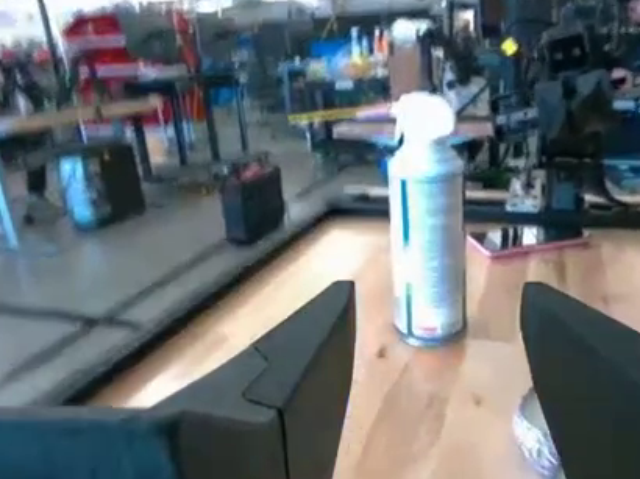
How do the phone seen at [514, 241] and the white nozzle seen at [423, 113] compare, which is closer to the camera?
white nozzle
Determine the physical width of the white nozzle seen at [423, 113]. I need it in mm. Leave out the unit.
50
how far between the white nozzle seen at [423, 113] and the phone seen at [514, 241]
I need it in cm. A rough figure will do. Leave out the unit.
33
